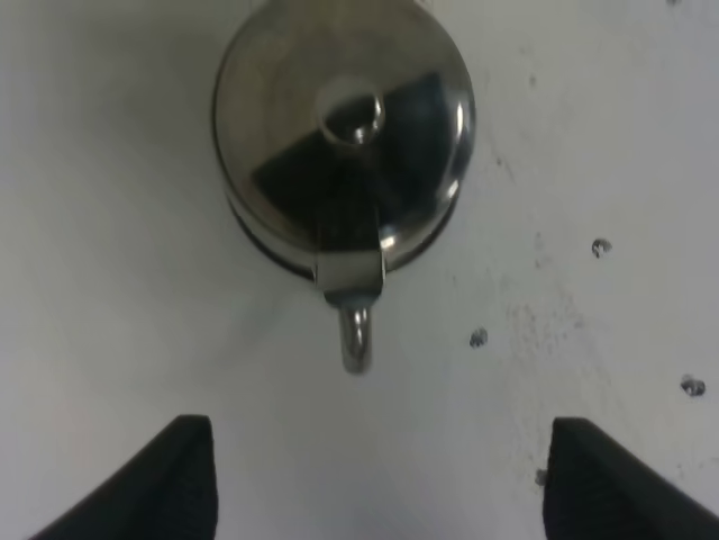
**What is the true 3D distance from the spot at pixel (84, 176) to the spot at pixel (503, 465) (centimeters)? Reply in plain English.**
I get 20.1 centimetres.

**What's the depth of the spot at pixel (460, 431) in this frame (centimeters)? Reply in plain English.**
The camera is 26.8 centimetres from the spot at pixel (460, 431).

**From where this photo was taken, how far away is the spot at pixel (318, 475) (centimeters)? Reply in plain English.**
About 26.7 centimetres from the camera.

